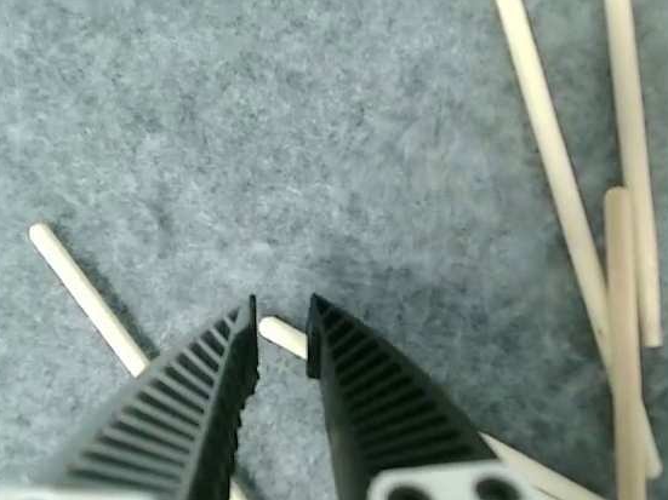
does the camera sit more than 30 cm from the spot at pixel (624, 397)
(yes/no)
No
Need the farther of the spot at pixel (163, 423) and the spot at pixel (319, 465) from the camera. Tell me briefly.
Looks like the spot at pixel (319, 465).
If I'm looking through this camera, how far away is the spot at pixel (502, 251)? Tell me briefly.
Estimated at 14.4 cm.
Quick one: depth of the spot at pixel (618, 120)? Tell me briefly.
14.2 cm or so.
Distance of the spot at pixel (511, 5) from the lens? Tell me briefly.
14.2 cm or so.
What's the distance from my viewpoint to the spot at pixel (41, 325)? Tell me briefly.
14.9 cm or so.
